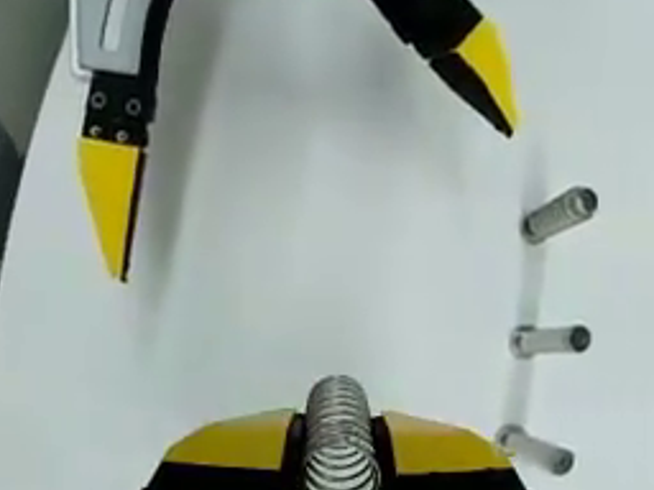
The depth of point (632, 409) is 10.0 inches.
Depth-wise, of point (333, 238) and point (466, 54), the nearer is point (466, 54).
Comparing point (581, 338) with point (445, 437), the object at greater depth is point (581, 338).
From the lens, point (146, 49) is about 6.4 inches away.
The image puts point (412, 432) at a depth of 4.1 inches.
